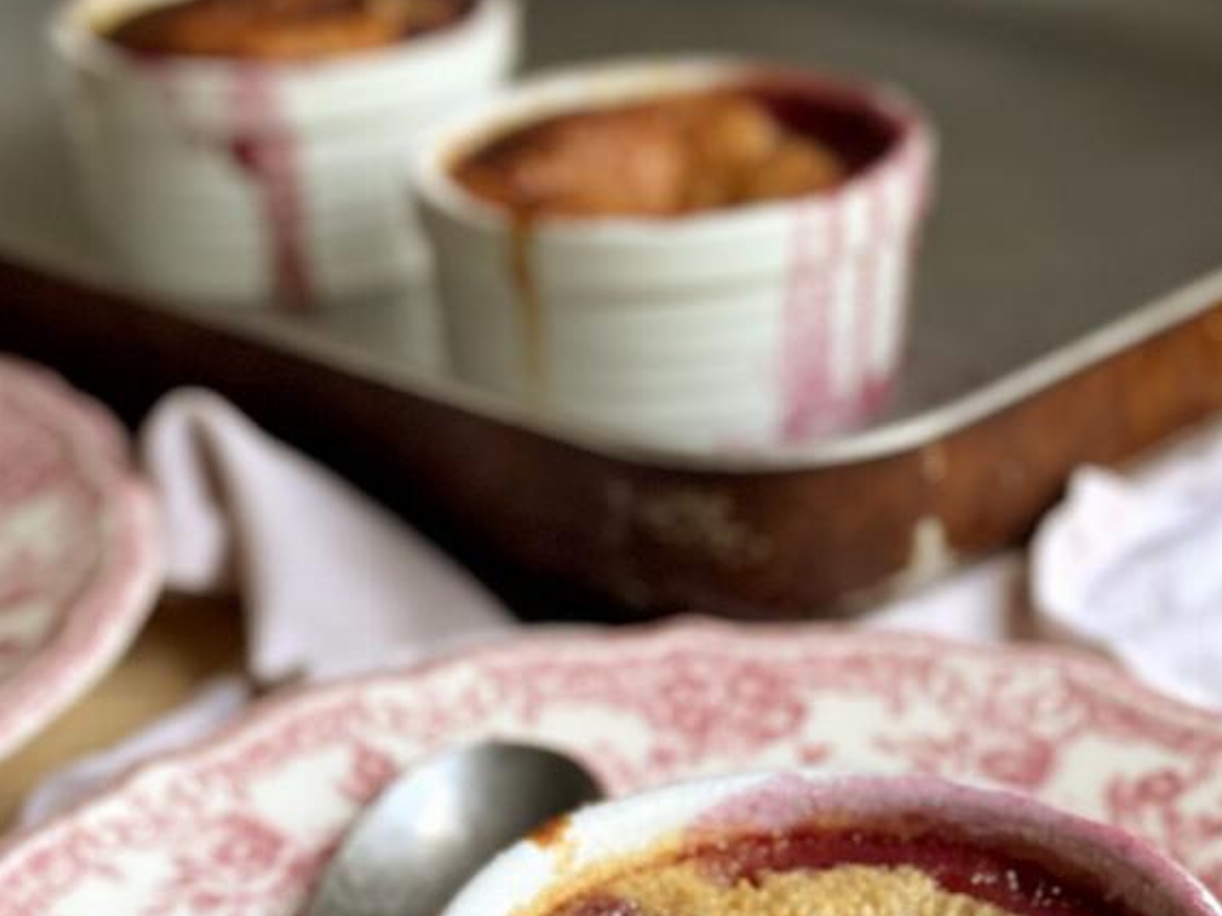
Looking at pixel [604, 893] and the white linen napkin @ [281, 574], the camera sits closer to pixel [604, 893].
The white ramekin @ [684, 279] is at a depth of 0.71 m.
The distance between the lens and pixel [240, 546] is 0.69 m.
Comparing pixel [449, 699] with pixel [761, 139], the nearer to the camera is pixel [449, 699].
